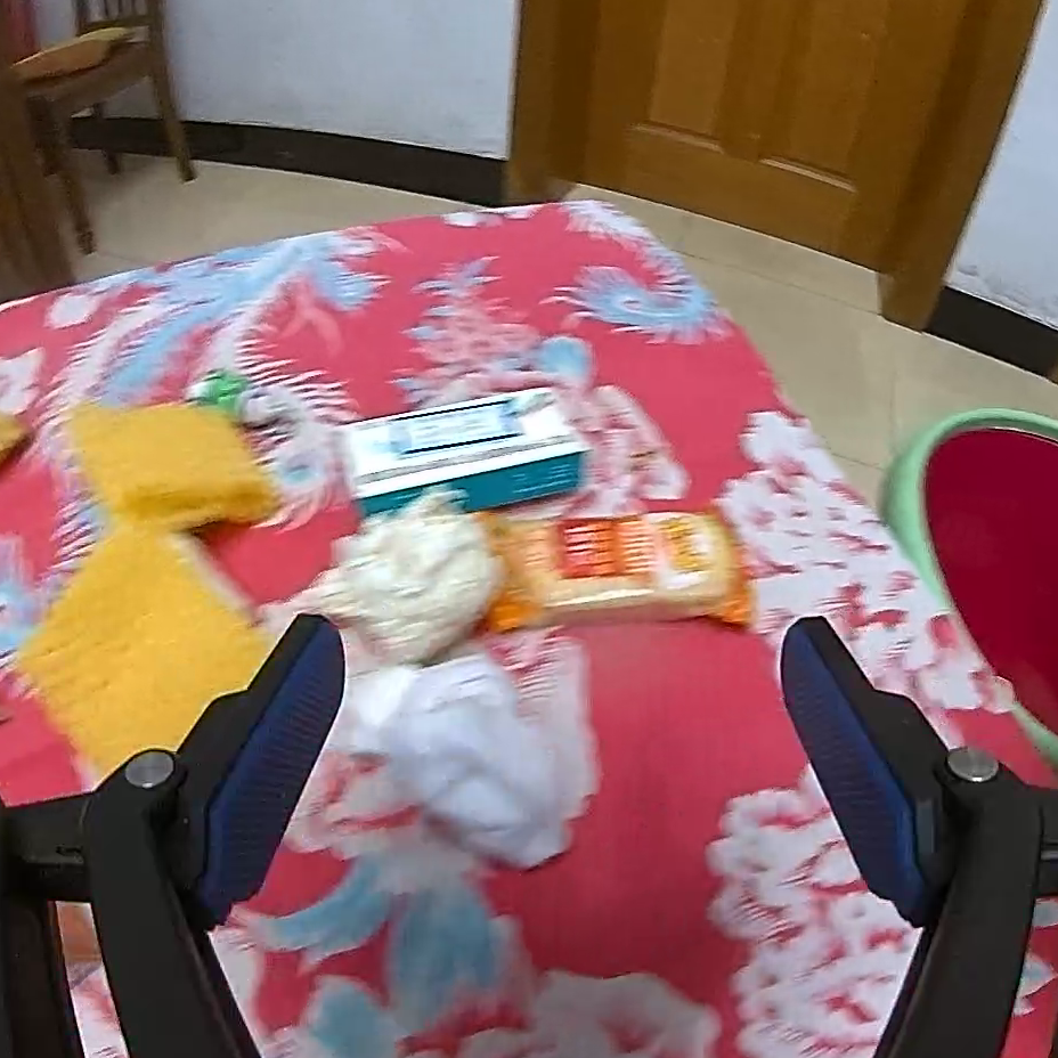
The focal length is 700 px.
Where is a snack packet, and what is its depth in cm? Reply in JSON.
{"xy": [642, 562], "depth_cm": 24.2}
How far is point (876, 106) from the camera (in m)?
1.30
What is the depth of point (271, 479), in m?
0.28
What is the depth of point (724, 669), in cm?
23.8
